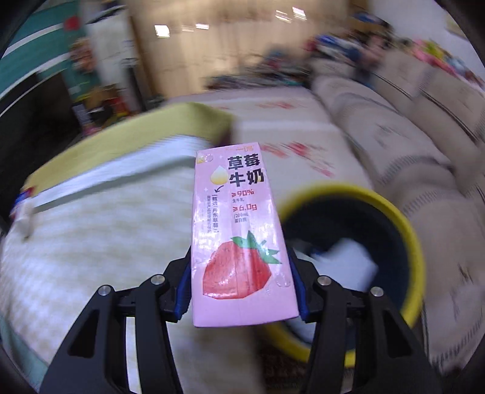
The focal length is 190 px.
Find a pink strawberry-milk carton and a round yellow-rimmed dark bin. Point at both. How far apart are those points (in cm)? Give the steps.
Pink strawberry-milk carton: pixel (241, 272), depth ≈ 8.0 cm
Round yellow-rimmed dark bin: pixel (346, 190), depth ≈ 23.8 cm
Offset in the image plane ≈ 15.8 cm
Depth offset = 23.8 − 8.0 = 15.8 cm
Distance = √(offset in the image plane² + depth offset²) = √(15.8² + 15.8²) = 22.3 cm
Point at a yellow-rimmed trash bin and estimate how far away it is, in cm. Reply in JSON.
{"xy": [324, 214], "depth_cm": 26.0}
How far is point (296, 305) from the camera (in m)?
0.07
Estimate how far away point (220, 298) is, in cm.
7.4
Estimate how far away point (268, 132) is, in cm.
123.0
